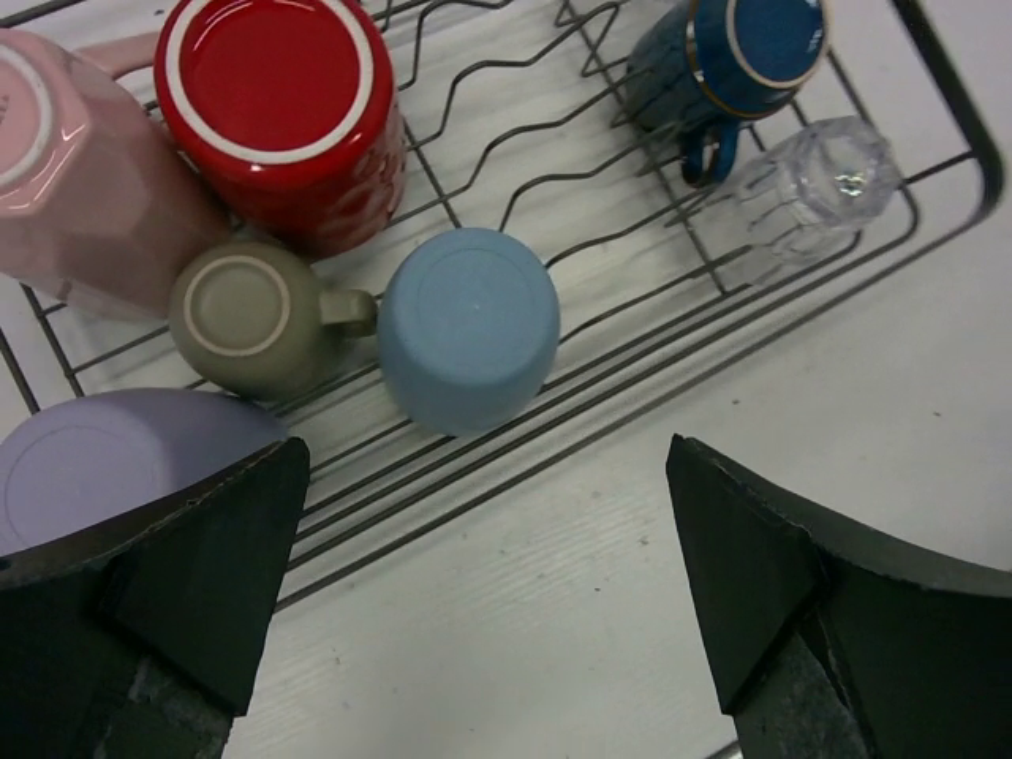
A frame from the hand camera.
Seen from the camera, which is farther off, the pink cup at <106, 214> or the dark blue cup at <718, 64>?
the dark blue cup
From this photo, how wide is the small beige cup at <258, 324>?
7 centimetres
I want to know how far the red mug at <275, 87> is from the small beige cup at <258, 324>.
9 centimetres
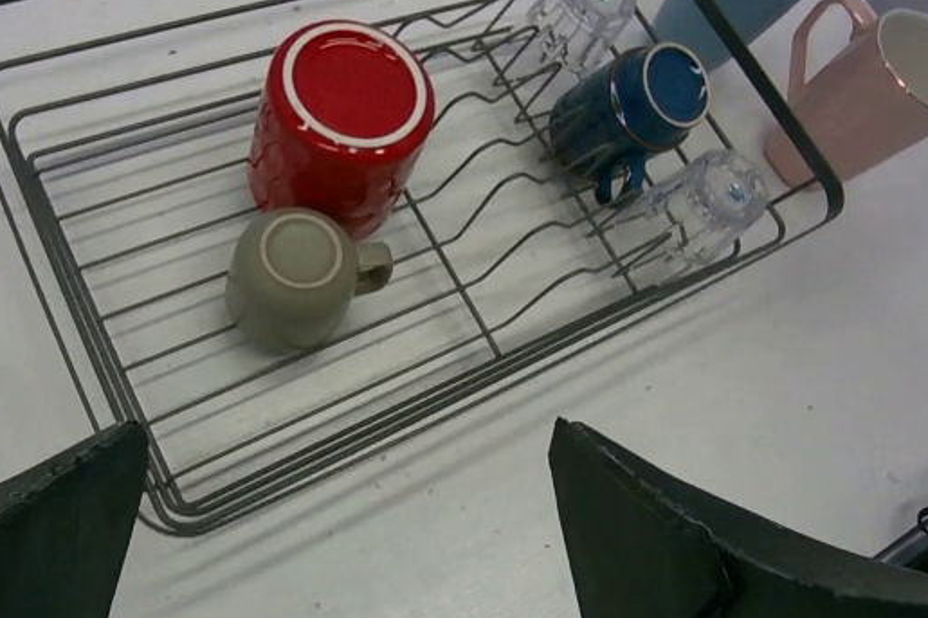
Seen from the camera, which is farther off, the red mug at <346, 99> or the dark blue cup at <635, 109>?
the dark blue cup
From this photo, how wide is the dark blue cup at <635, 109>?
6 centimetres
I want to know how far the dark blue cup at <635, 109> is from the red mug at <346, 99>.
17 centimetres
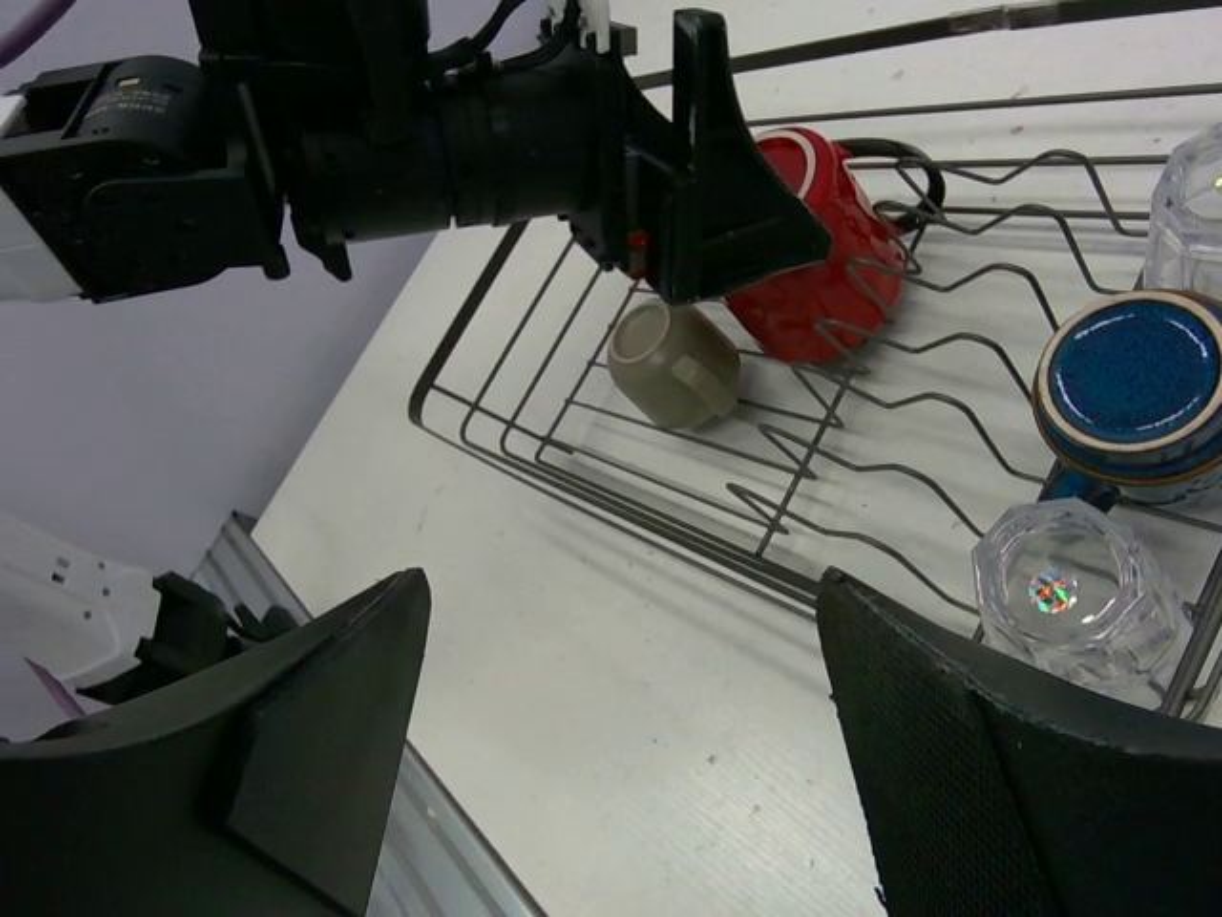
From this photo, how wide is the small olive-beige cup at <673, 362>?
8 centimetres
I want to know how far the small olive-beige cup at <673, 362> is from the red mug at <799, 310>.
7 centimetres
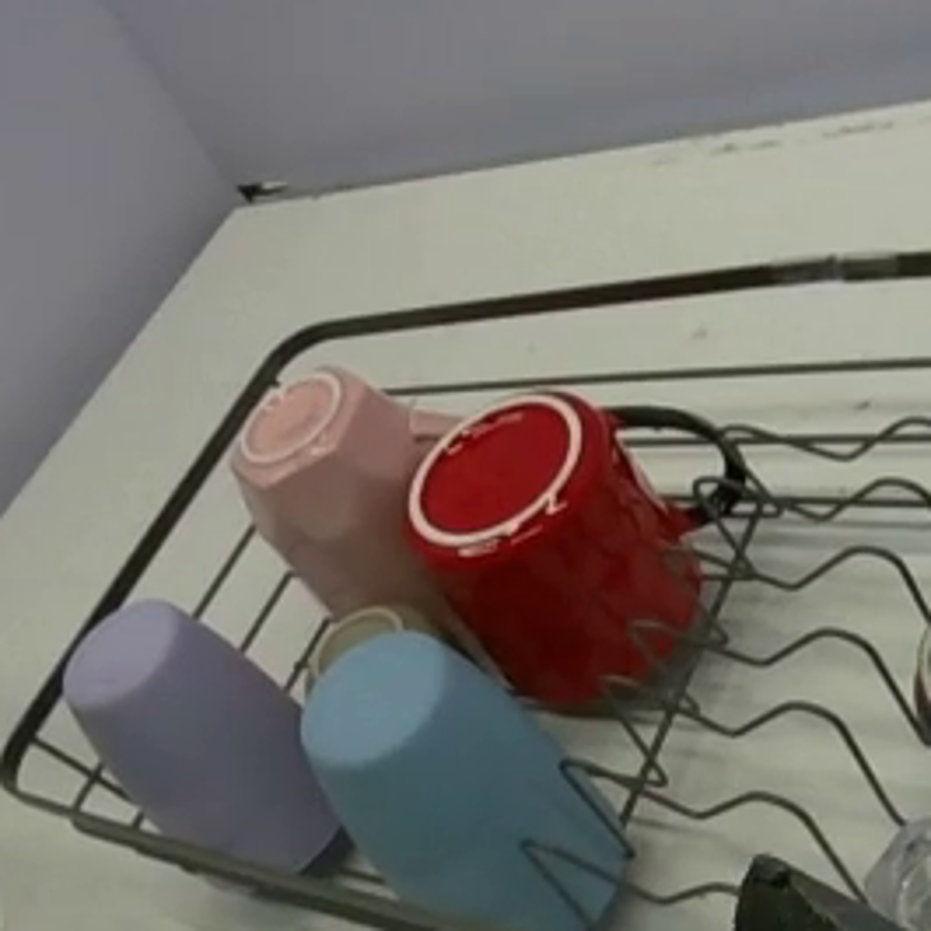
I want to know how far the dish rack at <768, 740> is from the red mug at <547, 547>.
11 centimetres
